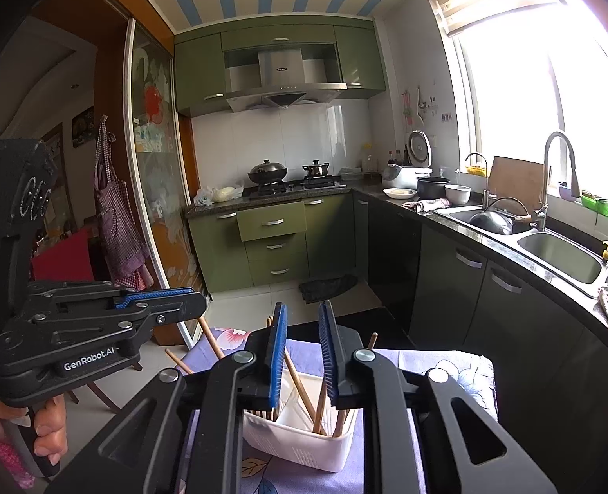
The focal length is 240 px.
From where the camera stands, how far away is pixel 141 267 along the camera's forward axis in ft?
3.868

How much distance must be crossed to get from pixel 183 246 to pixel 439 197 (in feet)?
5.533

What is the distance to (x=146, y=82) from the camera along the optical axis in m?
1.013

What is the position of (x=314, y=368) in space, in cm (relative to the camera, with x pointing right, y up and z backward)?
(1.9, -22.2, -40.3)

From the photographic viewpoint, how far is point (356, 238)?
6.270 feet

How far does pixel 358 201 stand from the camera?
1.710 meters

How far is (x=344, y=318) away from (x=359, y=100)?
6.665ft

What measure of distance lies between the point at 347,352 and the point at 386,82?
225.5cm

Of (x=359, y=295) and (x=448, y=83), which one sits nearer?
(x=448, y=83)

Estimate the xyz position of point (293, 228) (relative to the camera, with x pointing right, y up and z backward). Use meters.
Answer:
(-0.075, 0.130, -1.721)

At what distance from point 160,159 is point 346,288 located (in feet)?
5.560

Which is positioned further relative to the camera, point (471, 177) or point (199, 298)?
point (471, 177)

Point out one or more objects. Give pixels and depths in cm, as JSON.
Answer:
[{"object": "basket", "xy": [302, 441], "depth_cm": 16.8}]

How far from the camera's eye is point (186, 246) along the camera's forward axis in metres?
1.675

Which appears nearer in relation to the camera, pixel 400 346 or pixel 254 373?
pixel 254 373

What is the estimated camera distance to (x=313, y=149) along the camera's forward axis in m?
2.171

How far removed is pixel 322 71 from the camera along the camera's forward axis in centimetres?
189.9

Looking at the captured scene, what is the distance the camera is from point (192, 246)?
1784 millimetres
